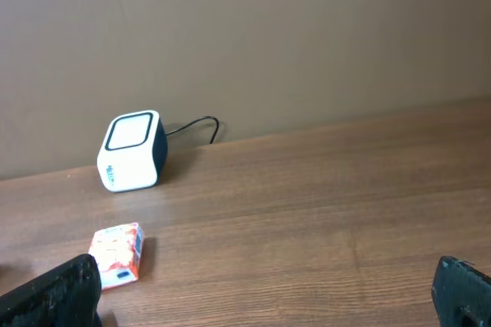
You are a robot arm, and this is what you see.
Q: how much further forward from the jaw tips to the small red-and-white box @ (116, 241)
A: It's 22.8 centimetres.
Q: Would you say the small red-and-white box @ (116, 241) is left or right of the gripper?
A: That's left.
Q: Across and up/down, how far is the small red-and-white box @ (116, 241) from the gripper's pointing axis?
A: Shift 16.7 centimetres left and 18.3 centimetres down.
